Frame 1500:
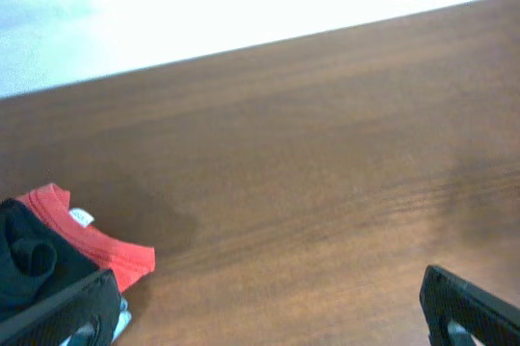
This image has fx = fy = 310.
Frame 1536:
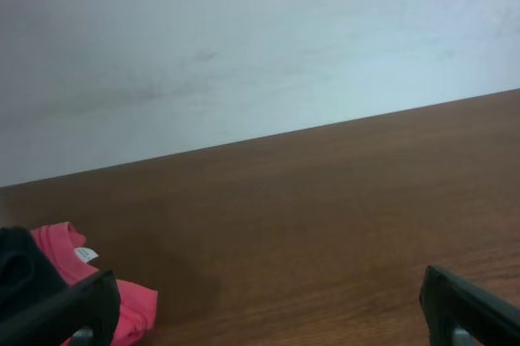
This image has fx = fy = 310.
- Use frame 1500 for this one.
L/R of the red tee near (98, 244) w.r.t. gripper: left
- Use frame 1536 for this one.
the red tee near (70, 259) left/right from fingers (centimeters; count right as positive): -17.6
